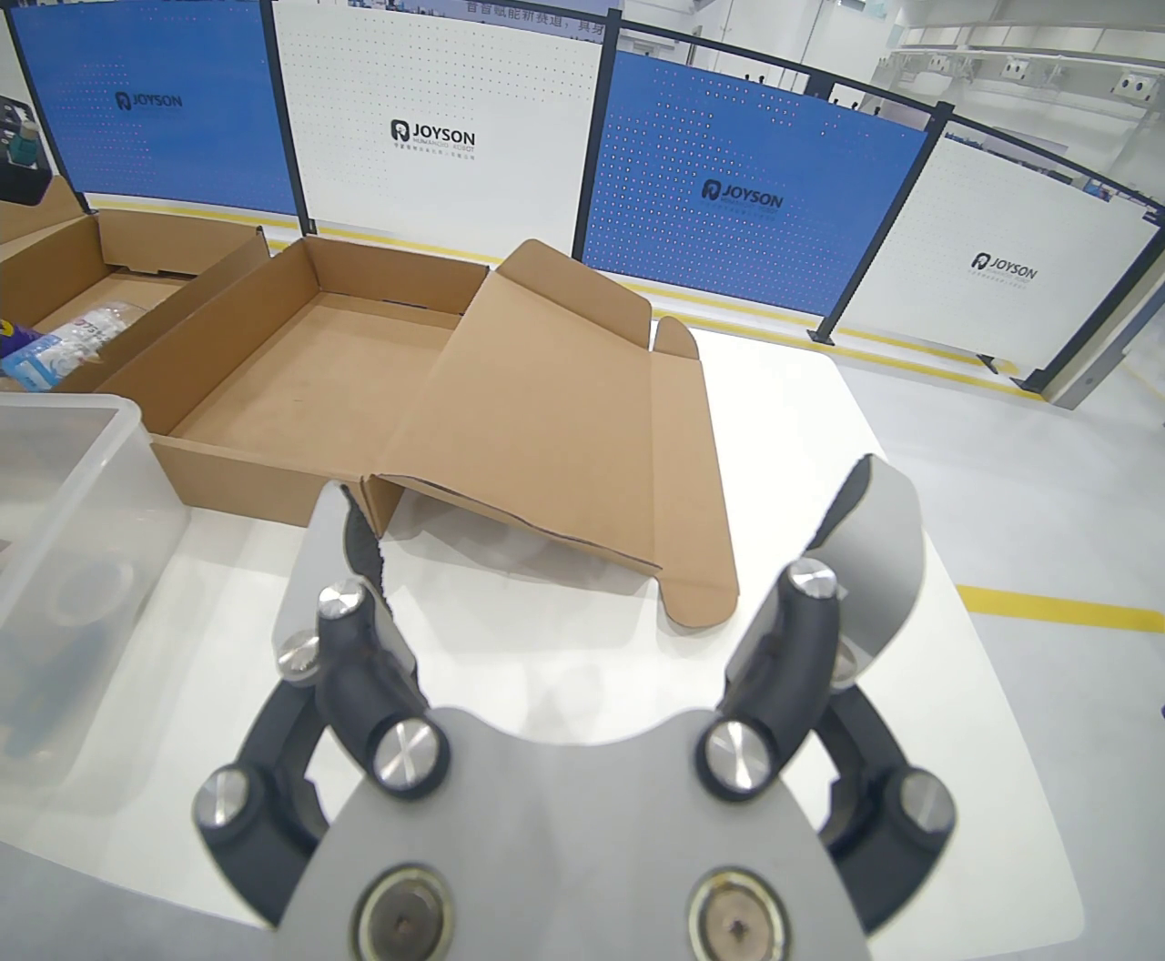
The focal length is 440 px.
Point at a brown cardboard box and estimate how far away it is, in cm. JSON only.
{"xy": [341, 361], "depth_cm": 42.9}
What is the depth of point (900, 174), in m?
1.918
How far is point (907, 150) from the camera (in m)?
1.849
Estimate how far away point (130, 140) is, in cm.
205.1
